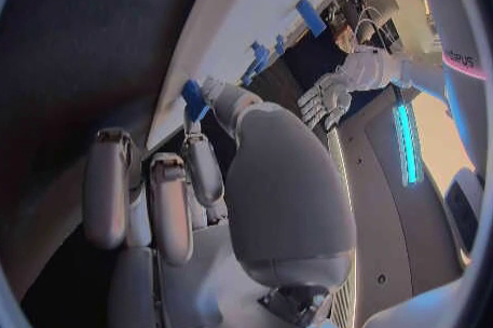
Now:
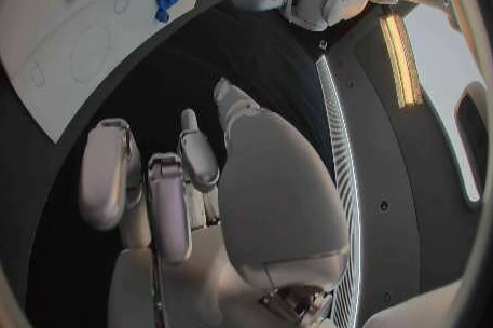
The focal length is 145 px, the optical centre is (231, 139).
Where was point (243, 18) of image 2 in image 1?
[271, 82]
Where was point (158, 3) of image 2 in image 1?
[247, 71]
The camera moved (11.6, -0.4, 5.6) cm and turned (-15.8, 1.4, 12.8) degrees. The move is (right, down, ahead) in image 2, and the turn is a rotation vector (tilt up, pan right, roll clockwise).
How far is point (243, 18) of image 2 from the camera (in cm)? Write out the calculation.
In image 1: (271, 82)
Lens distortion: too large to triangulate
Estimated depth ≈ 125.0 cm
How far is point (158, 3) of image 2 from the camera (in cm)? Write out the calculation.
In image 1: (247, 71)
Lens distortion: too large to triangulate
Estimated depth ≈ 18.6 cm
